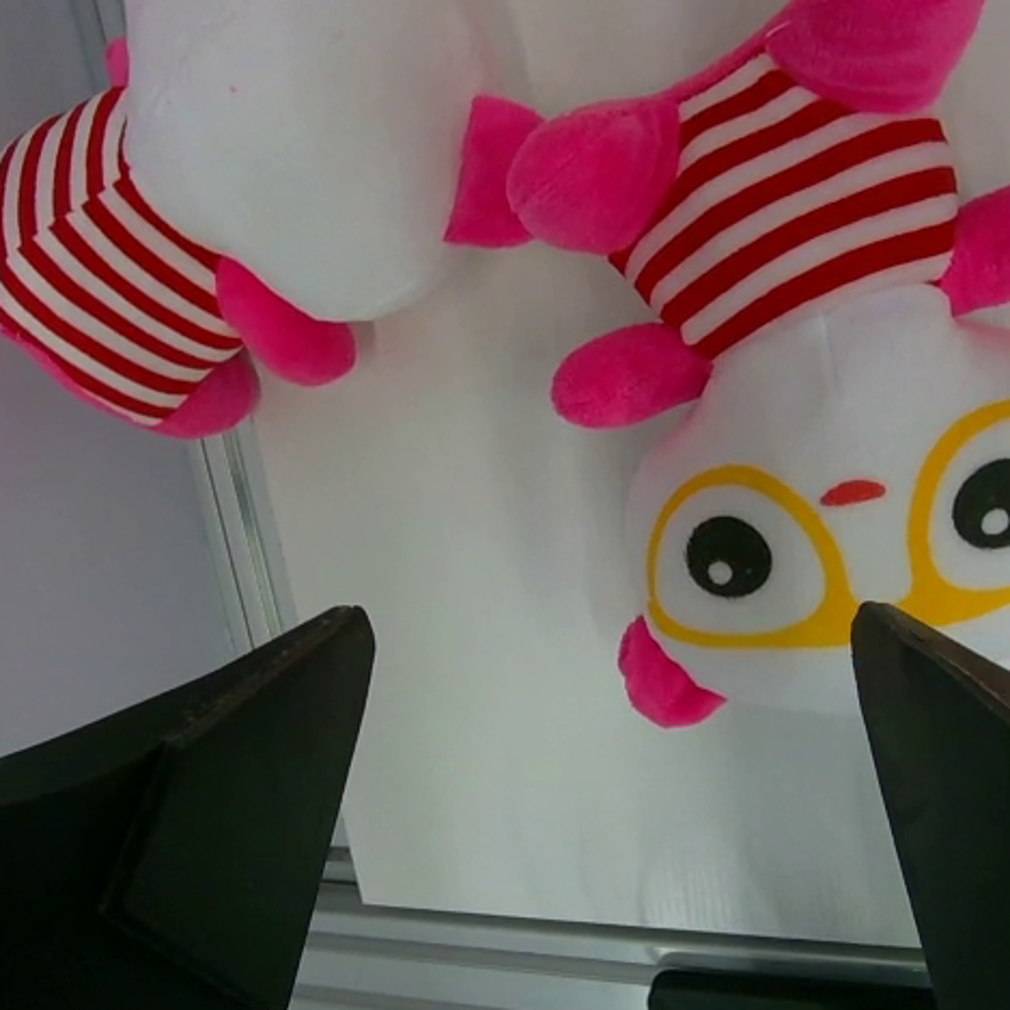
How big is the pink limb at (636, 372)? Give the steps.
True span ≈ 3.7 cm
Opposite edges: (554, 405), (690, 351)
Apparent span = √((690 − 554)² + (405 − 351)²) = 146 px
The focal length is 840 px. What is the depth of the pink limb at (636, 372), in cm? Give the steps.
Depth = focal length × true span ÷ apparent span = 840 × 3.7 ÷ 146 = 21.3 cm
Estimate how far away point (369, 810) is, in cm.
35.4
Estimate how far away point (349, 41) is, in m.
0.196
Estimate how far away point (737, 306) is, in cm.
19.6
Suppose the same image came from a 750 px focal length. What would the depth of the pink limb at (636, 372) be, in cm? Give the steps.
Depth = focal length × true span ÷ apparent span = 750 × 3.7 ÷ 146 = 19.0 cm
